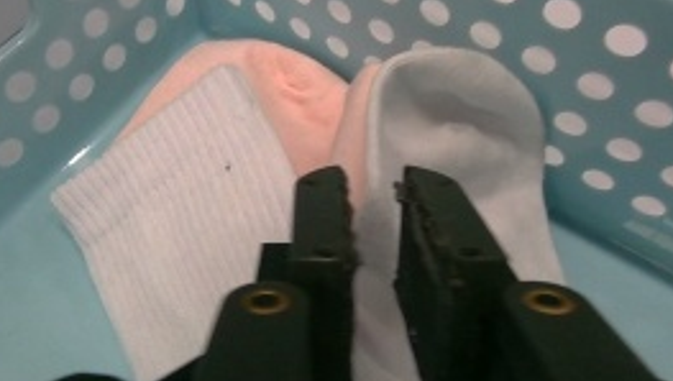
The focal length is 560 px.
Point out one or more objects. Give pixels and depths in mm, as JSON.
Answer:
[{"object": "sock", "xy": [449, 134], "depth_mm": 155}]

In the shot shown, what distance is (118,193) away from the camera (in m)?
0.169

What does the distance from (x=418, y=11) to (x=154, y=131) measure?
8.7 centimetres

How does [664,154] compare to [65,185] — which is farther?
[65,185]

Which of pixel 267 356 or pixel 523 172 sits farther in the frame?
pixel 523 172

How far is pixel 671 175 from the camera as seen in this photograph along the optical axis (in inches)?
5.66

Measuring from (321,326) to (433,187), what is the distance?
35 mm

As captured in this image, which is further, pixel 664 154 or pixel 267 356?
pixel 664 154

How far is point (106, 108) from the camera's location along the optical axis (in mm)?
189

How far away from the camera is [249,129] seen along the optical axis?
0.551 feet

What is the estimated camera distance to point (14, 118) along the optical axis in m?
0.160

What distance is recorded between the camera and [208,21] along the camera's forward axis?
20.8 centimetres

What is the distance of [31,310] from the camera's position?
0.162 m

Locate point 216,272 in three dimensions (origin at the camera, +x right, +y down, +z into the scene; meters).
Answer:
(-0.033, 0.022, 0.152)

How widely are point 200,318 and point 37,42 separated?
9.1 cm

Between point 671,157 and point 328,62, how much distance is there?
10.6 centimetres

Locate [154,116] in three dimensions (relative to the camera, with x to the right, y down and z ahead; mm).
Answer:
(-57, -23, 173)

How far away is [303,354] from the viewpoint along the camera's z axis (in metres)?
0.061
